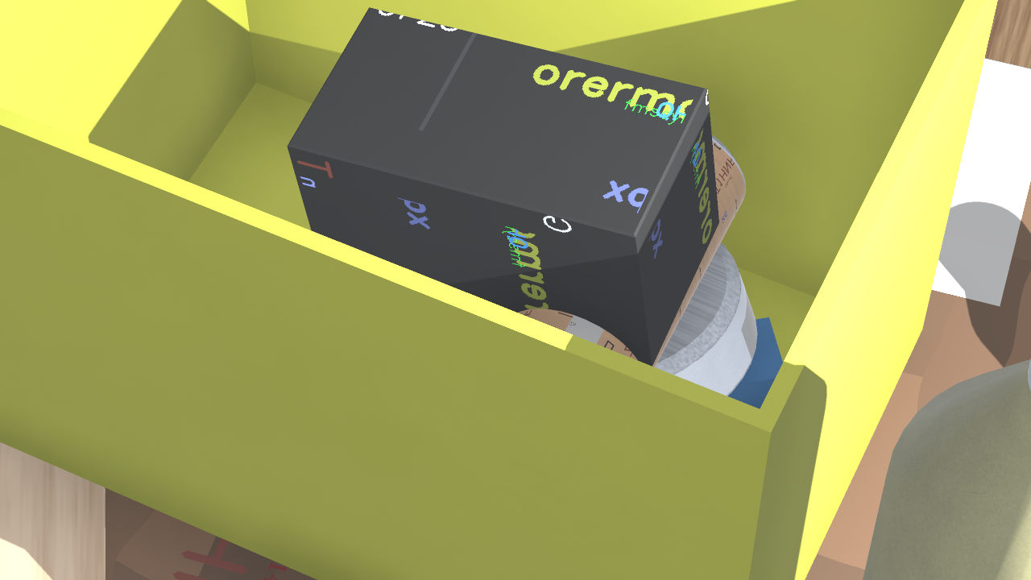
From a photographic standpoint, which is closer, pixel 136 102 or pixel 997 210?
pixel 136 102

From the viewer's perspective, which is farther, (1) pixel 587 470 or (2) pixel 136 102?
(2) pixel 136 102

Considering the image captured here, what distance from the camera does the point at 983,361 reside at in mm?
1023

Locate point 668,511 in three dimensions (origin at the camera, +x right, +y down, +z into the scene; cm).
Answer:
(4.7, 6.8, 81.0)

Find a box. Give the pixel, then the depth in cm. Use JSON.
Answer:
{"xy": [514, 173], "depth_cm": 86.6}

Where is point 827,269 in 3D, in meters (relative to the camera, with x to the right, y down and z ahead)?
(0.121, -0.008, 1.018)

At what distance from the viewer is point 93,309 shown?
0.881 m

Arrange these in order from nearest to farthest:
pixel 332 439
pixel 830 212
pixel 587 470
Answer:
pixel 587 470
pixel 332 439
pixel 830 212

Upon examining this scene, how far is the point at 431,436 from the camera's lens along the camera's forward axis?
0.842 meters

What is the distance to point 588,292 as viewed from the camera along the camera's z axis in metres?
0.881

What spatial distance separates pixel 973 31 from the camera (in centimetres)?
84.0

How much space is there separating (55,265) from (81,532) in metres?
0.150

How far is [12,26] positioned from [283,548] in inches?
8.57

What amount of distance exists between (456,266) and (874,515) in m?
0.198

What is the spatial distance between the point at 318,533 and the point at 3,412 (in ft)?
0.440

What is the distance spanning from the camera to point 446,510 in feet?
2.881

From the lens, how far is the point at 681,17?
3.082 feet

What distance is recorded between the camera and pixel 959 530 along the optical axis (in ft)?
2.280
